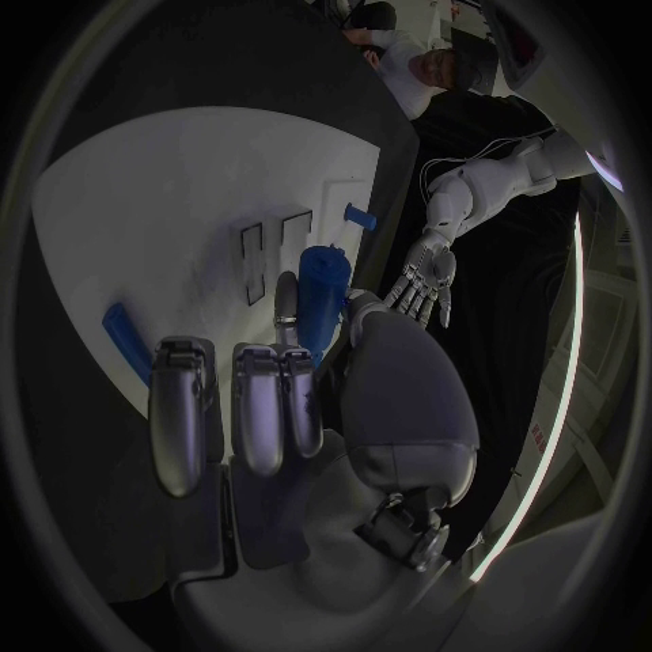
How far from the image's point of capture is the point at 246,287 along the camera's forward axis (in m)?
0.140

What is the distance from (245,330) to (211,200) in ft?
0.320

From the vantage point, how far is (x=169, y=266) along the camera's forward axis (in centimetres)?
7.9

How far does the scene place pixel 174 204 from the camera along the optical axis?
0.068 meters

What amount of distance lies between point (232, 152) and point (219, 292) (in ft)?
0.249

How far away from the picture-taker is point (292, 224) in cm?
15.3

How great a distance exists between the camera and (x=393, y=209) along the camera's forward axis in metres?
0.478

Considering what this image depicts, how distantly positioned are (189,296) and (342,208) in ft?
0.672

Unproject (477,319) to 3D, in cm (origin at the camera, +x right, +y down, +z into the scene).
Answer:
(79.1, -2.5, 73.0)

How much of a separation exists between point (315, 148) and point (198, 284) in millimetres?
134

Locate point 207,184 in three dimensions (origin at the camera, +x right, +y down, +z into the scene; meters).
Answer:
(-0.064, -0.064, 0.078)

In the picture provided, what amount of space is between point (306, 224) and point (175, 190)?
0.124m

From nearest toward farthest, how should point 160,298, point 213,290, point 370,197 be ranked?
point 160,298
point 213,290
point 370,197

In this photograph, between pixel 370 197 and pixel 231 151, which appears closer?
pixel 231 151

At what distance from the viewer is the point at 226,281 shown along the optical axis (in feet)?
0.393

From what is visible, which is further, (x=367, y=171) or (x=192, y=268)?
(x=367, y=171)

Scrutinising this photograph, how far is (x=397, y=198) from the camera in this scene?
46.4cm

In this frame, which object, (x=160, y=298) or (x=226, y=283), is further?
(x=226, y=283)

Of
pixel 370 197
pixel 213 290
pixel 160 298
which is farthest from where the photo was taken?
pixel 370 197

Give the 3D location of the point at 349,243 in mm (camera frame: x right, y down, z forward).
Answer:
(48, -113, 299)

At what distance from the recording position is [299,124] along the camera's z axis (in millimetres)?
109

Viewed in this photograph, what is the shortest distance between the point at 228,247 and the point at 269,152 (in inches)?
2.39

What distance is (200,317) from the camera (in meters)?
0.111
